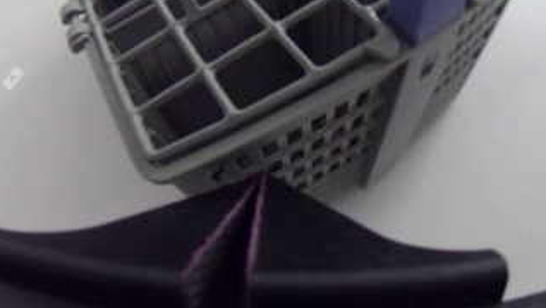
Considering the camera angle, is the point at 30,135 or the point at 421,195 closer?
the point at 421,195

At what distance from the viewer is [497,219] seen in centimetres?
17.6

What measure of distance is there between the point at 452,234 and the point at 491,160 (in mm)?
47

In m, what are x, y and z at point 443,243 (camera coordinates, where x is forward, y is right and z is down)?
(0.177, 0.083, 0.047)

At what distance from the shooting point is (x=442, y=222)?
0.181 m

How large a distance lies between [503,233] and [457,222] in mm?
27

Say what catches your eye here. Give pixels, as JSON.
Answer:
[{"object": "cutlery basket", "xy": [263, 59]}]

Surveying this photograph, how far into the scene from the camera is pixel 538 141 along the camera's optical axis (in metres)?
0.187

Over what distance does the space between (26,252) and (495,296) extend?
0.060 m

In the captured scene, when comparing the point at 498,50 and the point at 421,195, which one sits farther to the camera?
the point at 498,50

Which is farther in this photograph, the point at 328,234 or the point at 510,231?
the point at 510,231

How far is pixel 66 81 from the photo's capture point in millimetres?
243

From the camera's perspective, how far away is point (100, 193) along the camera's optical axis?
0.683 feet

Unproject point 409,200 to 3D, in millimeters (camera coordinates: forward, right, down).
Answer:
(187, 68, 25)

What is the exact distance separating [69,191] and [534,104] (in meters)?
0.283

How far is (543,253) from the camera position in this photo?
0.540ft

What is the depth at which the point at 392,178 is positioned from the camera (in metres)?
0.193

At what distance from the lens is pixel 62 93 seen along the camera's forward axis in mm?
240
